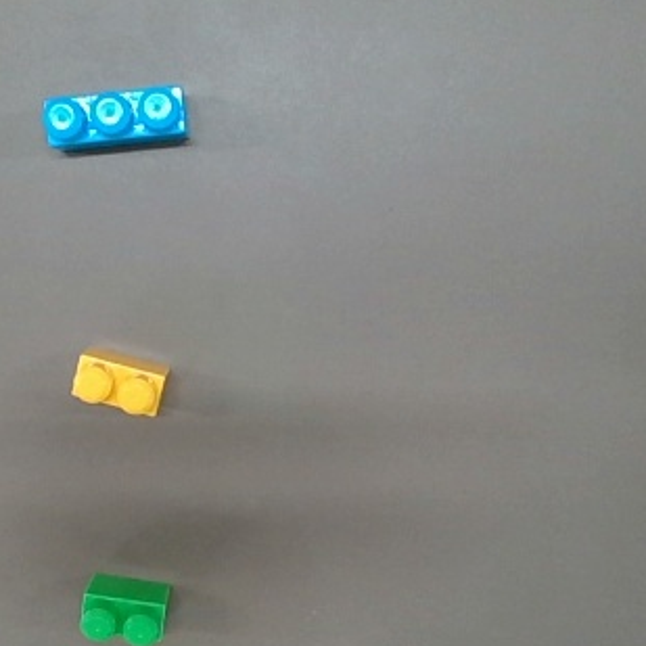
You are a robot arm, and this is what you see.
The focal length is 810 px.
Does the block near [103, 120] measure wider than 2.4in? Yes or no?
no
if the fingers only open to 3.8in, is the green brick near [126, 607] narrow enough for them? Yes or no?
yes
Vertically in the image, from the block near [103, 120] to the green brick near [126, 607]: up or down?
down
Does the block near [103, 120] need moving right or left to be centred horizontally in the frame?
right
